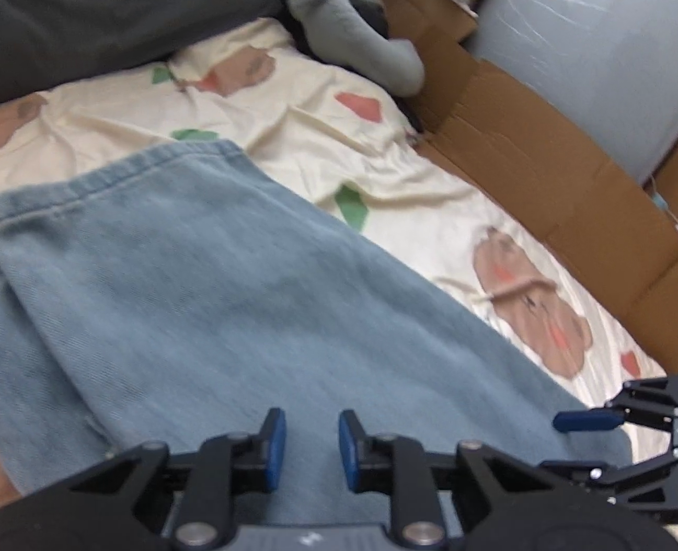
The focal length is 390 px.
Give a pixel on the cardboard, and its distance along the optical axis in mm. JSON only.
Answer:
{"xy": [549, 169], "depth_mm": 613}

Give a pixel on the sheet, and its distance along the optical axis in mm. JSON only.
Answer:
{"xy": [324, 116], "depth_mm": 448}

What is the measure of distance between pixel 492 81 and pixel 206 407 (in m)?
0.72

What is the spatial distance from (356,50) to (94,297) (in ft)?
1.68

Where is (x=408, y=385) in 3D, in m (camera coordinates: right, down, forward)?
(0.041, 0.064, 0.221)

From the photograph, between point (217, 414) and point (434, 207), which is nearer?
point (217, 414)

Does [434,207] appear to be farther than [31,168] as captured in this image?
Yes

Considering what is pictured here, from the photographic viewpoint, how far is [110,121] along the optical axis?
28.2 centimetres

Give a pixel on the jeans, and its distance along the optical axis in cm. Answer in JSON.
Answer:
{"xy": [220, 316], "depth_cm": 18.5}

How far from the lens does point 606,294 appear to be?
0.59 m

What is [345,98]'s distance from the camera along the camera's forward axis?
479 mm

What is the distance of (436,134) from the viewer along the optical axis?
2.389 ft

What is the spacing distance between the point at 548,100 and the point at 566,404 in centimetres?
57.6

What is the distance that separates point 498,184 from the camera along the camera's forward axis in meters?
0.68

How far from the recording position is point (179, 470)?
0.08 m

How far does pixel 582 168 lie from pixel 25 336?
2.467 ft

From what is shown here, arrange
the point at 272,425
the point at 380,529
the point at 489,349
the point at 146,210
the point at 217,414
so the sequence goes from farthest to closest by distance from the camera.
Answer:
the point at 489,349 > the point at 146,210 > the point at 217,414 > the point at 272,425 > the point at 380,529

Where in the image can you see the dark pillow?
(53, 27)

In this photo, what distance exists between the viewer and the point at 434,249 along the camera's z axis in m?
0.39

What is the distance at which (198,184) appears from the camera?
22.2cm

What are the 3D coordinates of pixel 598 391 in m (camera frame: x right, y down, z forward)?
(0.309, 0.122, 0.366)

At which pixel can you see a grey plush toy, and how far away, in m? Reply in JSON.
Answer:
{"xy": [356, 38], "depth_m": 0.492}
